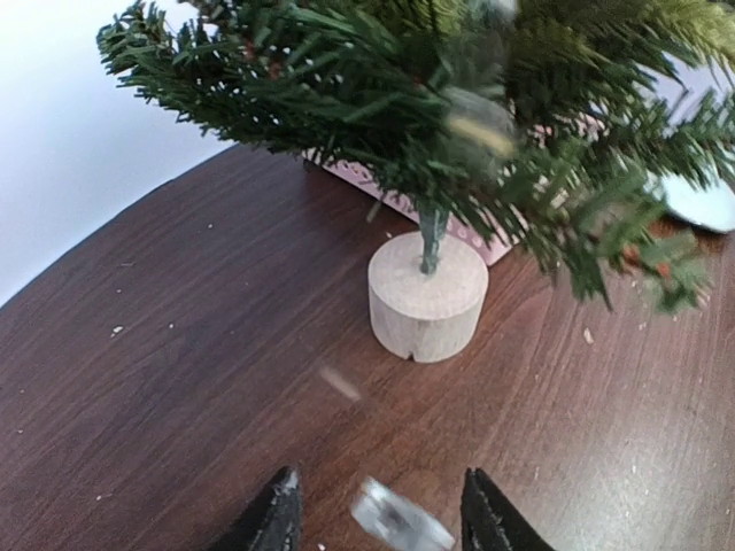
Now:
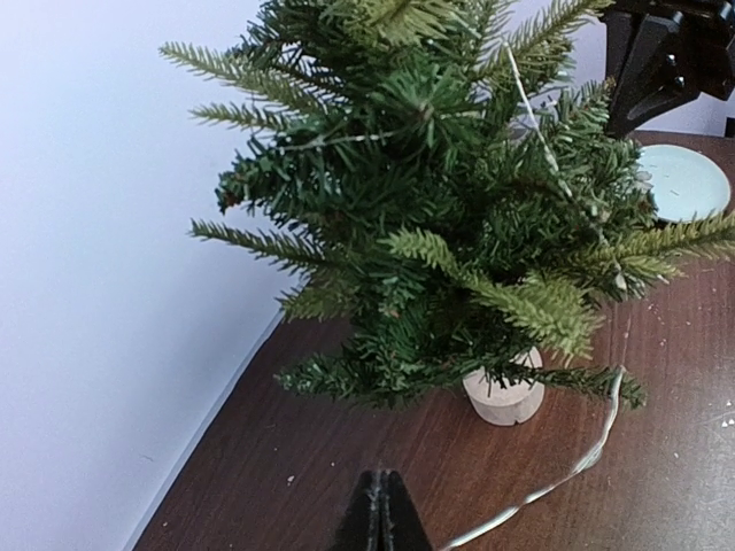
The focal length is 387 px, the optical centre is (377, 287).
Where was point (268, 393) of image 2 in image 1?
[145, 228]
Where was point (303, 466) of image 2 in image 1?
[138, 318]
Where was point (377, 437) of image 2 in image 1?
[237, 309]
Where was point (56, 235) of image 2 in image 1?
out of view
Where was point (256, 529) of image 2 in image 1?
[54, 380]
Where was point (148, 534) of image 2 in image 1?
out of view
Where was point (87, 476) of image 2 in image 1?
out of view
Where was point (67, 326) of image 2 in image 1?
out of view
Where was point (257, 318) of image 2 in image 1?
[174, 157]
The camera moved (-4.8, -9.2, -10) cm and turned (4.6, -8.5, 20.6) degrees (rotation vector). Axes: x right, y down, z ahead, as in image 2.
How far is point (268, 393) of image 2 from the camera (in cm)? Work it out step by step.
In image 1: (145, 228)
Lens distortion: too large to triangulate
Estimated depth ~ 49.6 cm
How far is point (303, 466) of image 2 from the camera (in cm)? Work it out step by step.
In image 1: (138, 318)
Lens distortion: too large to triangulate
Estimated depth ~ 40.2 cm
